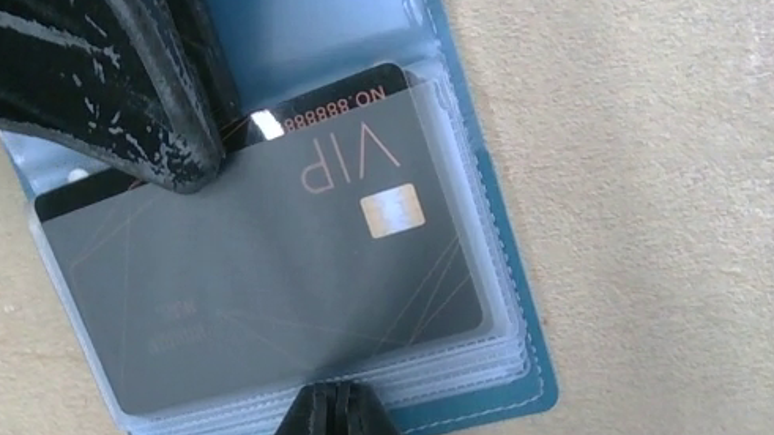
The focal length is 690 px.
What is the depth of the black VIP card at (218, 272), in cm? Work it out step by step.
Actual size ≈ 8.4 cm
Edge pixels: (82, 319), (445, 196)
Size in pixels = √((445 − 82)² + (319 − 196)²) = 383 px
Depth = focal length × actual size ÷ size in pixels = 690 × 8.4 ÷ 383 = 15.1 cm
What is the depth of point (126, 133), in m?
0.122
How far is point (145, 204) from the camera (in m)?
0.143
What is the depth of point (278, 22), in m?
0.137
